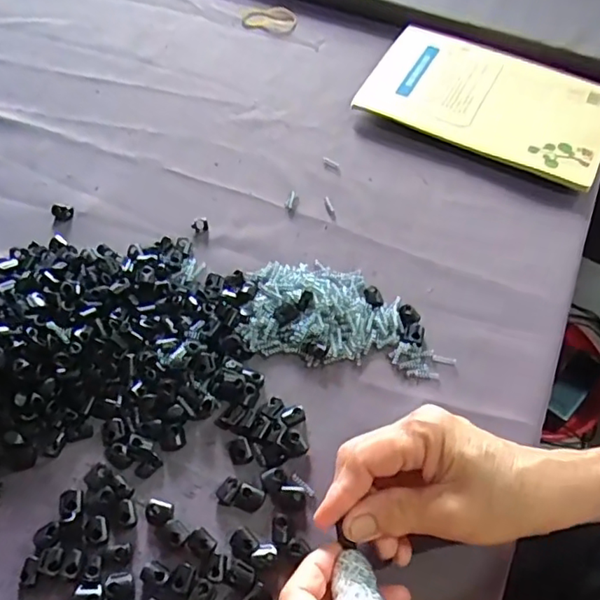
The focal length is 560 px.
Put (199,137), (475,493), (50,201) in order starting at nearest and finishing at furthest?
(475,493)
(50,201)
(199,137)

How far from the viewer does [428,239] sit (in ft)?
1.43

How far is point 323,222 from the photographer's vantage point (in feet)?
1.45

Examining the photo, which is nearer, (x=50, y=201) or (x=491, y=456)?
(x=491, y=456)

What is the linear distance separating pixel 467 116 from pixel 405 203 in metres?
0.11

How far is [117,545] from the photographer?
304 millimetres

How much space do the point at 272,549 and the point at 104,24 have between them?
53.4 centimetres

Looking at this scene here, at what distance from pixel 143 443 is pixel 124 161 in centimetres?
25.3

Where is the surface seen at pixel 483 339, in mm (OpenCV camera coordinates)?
(127, 27, 389)

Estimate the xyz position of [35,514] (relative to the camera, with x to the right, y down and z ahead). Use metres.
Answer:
(-0.149, 0.122, 0.313)

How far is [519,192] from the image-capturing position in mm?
465

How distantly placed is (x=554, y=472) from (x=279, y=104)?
387mm

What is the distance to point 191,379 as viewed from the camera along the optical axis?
355 mm

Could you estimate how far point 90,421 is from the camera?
0.35 metres

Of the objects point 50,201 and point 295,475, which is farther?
point 50,201

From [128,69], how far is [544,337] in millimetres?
439

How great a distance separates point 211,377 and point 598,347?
82.7cm

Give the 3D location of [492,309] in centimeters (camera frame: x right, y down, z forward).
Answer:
(13.7, 0.7, 40.3)

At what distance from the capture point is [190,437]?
13.43 inches

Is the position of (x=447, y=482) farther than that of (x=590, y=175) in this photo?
No

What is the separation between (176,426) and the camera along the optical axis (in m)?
0.34

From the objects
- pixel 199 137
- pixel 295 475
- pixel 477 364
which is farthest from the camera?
pixel 199 137

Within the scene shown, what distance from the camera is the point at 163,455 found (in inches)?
13.14
